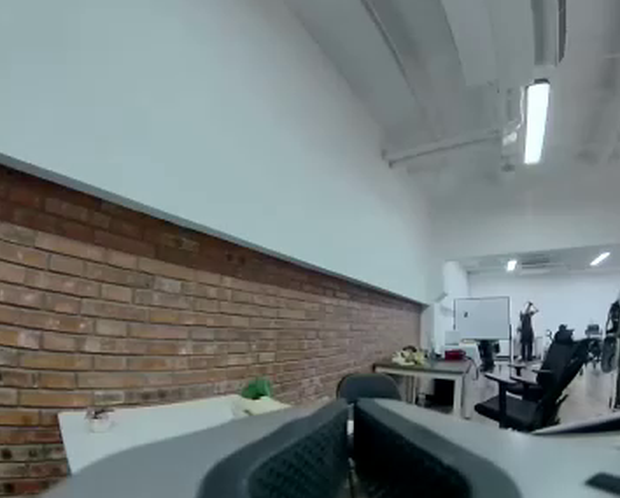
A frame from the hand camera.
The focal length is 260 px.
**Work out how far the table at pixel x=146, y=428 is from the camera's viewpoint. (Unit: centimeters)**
61.9 centimeters

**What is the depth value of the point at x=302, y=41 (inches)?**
63.4 inches

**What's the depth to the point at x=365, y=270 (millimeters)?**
1919 millimeters

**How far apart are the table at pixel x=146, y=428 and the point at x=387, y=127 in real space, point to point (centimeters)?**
297.6 centimeters

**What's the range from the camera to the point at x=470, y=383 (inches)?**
82.2 inches

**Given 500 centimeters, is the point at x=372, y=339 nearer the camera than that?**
yes

